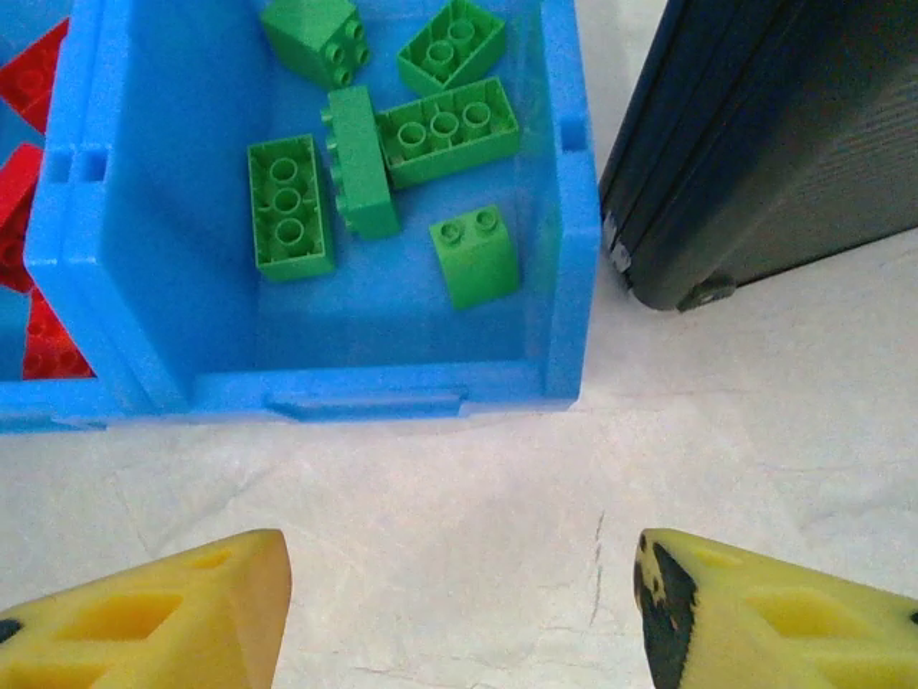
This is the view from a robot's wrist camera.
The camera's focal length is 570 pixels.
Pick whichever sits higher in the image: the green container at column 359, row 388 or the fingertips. the green container at column 359, row 388
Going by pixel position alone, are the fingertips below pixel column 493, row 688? no
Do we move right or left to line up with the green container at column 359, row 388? left
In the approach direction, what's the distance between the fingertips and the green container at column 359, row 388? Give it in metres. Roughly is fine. 0.11
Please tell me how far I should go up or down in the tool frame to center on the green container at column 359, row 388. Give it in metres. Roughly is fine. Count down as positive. 0.03
